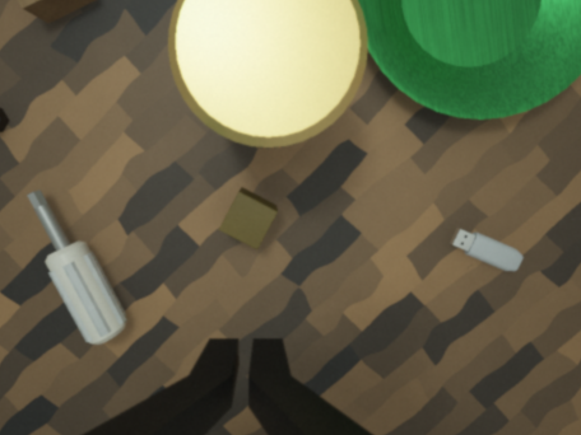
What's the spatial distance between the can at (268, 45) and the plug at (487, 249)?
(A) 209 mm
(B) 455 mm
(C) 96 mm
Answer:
A
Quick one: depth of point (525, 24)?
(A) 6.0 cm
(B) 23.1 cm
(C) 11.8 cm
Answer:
B
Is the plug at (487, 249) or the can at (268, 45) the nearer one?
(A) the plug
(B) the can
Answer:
B
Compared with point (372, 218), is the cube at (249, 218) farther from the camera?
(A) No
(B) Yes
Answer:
A
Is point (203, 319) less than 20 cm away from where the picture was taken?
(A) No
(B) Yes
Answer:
A
